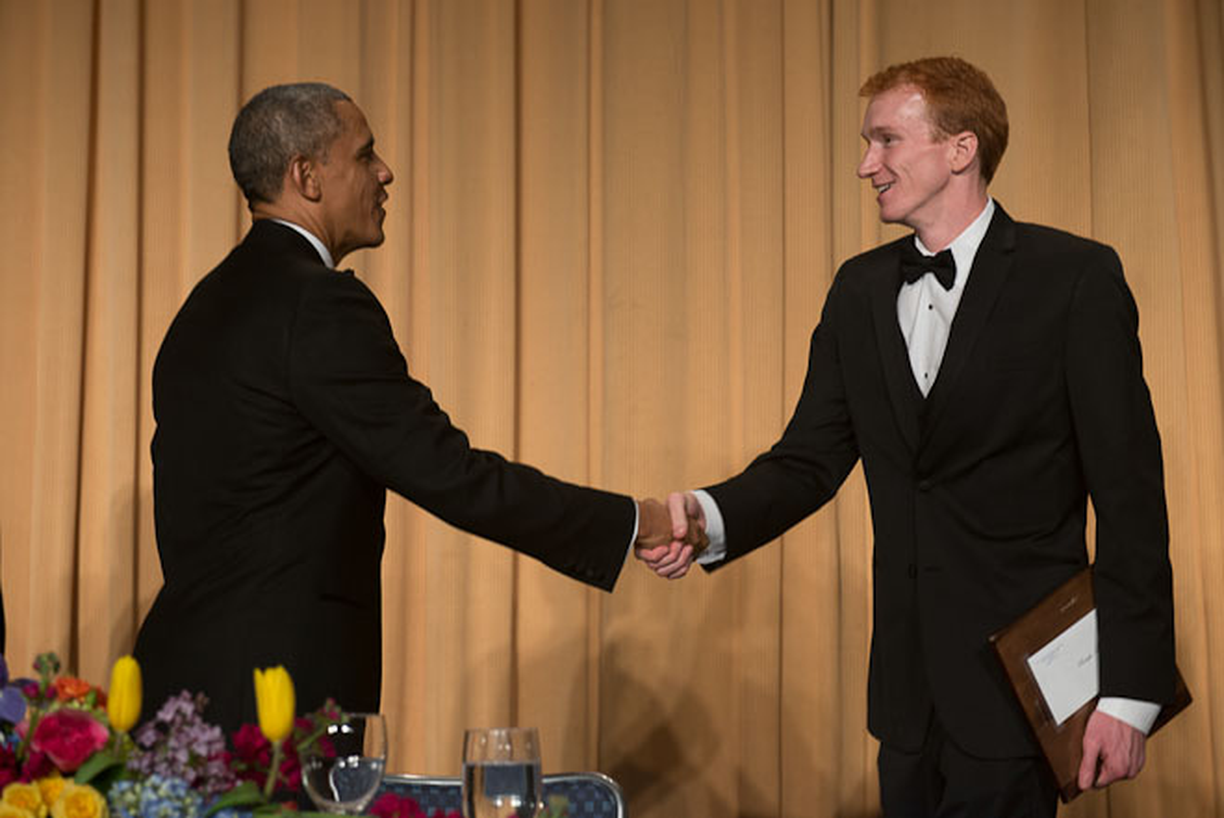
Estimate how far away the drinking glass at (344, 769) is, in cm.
287.3
